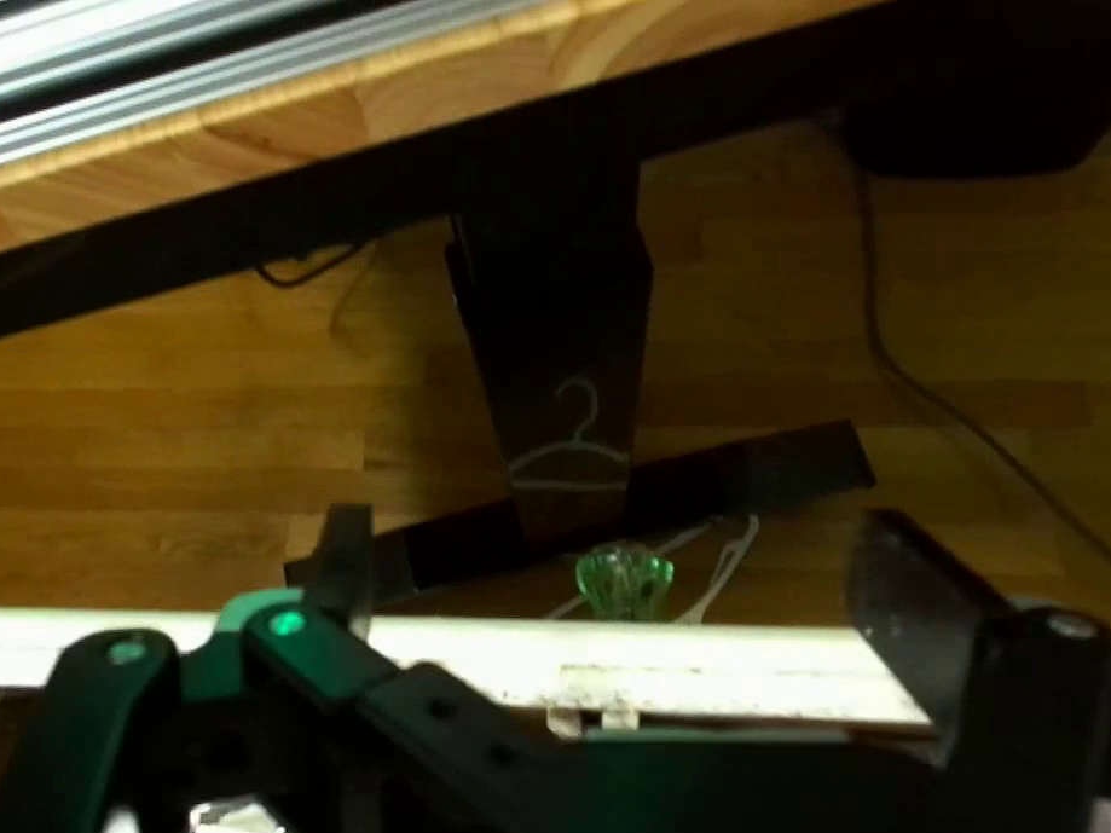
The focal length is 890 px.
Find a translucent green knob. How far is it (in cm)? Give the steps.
Position in the image: (623, 572)
Edge pixels: (577, 582), (671, 582)
Size in the image = 671 - 577 = 94 px
True size ≈ 2.9 cm
Depth = focal length · true size / size in the image = 890 · 2.9 / 94 = 27.5 cm
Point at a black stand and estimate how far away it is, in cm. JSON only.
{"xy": [548, 252], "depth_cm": 41.0}
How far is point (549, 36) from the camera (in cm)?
27.3
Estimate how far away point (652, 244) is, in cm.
115.3
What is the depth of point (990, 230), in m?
1.09
